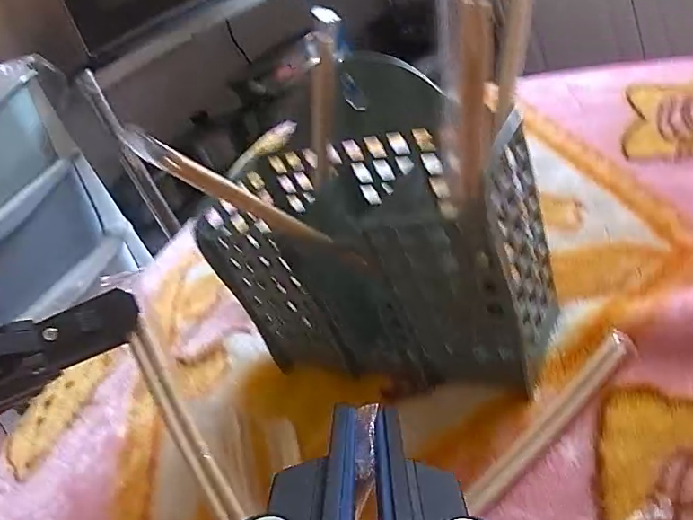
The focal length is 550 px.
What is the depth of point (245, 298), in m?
0.329
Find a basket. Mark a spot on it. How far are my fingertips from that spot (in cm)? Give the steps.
Where the fingertips would meet: pixel (368, 439), depth: about 12.9 cm
Basket: pixel (441, 290), depth: about 24.8 cm
Ahead = object depth - fingertip depth = 24.8 - 12.9 = 11.9 cm
Right of the fingertips: about 3.4 cm
Down from the fingertips: about -3.5 cm
Total distance = sqrt(ahead^2 + right^2 + down^2) = sqrt(11.9^2 + 3.4^2 + (-3.5)^2) = 12.9 cm
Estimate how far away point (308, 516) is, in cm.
8.3
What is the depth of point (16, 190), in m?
0.733
